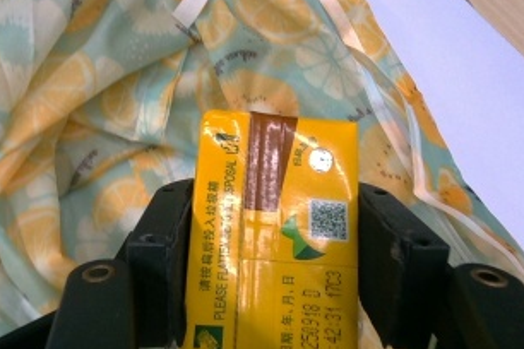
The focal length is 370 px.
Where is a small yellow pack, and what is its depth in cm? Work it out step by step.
Position in the image: (271, 262)
Endpoints: (190, 248), (357, 248)
Span in the image = 357 − 190 = 167 px
True span ≈ 3.9 cm
Distance = focal length × true span ÷ span in the image = 370 × 3.9 ÷ 167 = 8.6 cm
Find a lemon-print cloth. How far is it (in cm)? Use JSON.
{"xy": [60, 82], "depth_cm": 14.9}
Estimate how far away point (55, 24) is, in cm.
13.8
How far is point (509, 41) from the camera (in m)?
0.253
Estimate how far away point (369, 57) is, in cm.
19.4
